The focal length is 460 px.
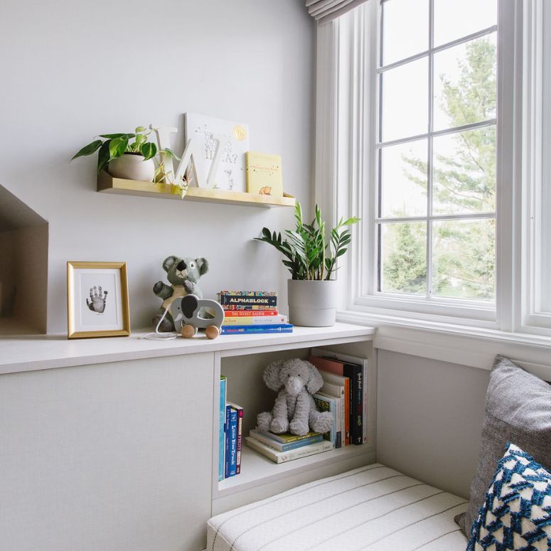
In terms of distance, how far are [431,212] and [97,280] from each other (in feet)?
4.05

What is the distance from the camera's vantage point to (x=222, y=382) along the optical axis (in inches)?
56.4

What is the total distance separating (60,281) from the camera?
148cm

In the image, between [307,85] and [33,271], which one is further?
[307,85]

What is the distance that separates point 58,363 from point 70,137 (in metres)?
0.76

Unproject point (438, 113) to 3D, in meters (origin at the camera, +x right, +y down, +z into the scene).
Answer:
(0.63, -0.62, 1.79)

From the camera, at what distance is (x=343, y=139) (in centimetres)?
204

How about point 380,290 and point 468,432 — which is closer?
point 468,432

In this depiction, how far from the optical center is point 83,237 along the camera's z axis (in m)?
1.51

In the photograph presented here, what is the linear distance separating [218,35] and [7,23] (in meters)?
0.74

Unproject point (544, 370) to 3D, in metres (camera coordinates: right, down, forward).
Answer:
(0.75, 0.26, 1.29)

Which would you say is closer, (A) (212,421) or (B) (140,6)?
(A) (212,421)

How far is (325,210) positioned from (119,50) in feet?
3.30

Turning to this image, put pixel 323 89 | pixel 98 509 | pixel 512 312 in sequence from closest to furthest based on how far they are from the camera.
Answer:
pixel 98 509
pixel 512 312
pixel 323 89

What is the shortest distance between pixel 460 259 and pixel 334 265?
532mm

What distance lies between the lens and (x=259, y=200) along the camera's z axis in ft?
5.72

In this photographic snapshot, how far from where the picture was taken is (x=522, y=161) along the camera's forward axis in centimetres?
142

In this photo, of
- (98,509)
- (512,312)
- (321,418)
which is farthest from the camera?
(321,418)

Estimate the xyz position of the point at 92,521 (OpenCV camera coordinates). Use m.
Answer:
(-0.46, 0.62, 1.17)

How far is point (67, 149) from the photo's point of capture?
148cm

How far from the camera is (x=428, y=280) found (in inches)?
70.7

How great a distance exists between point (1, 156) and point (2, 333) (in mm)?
539

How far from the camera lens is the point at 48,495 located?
1104mm
